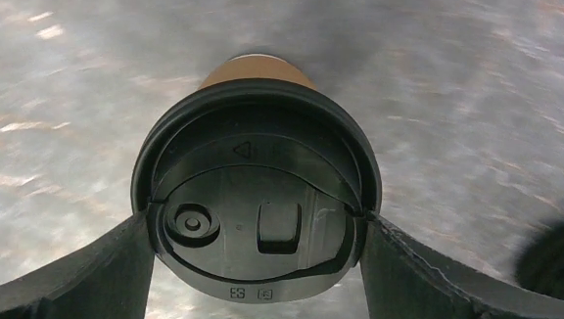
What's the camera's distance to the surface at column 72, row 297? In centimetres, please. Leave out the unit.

8.0

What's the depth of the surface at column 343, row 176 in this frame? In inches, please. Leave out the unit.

5.4

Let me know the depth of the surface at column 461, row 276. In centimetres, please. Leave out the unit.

9.0

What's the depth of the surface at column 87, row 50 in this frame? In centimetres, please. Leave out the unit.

20.7

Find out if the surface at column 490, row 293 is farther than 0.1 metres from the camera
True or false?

false

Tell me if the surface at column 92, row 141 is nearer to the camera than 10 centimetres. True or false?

false

